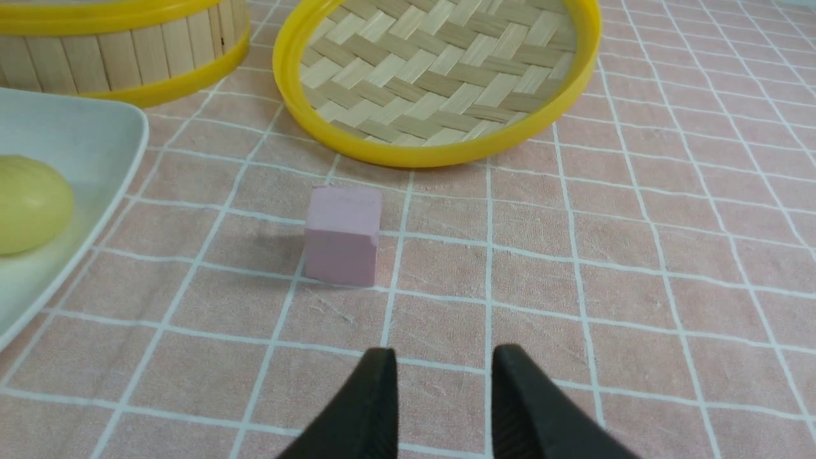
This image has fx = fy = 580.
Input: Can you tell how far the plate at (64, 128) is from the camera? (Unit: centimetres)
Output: Approximately 33.5 centimetres.
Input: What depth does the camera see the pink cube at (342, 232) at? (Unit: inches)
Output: 10.4 inches or so.
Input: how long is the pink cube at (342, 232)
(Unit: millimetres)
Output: Looks like 48 millimetres.
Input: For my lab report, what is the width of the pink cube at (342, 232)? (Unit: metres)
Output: roughly 0.033 metres
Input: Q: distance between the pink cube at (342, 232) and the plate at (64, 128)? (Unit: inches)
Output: They're about 7.6 inches apart.
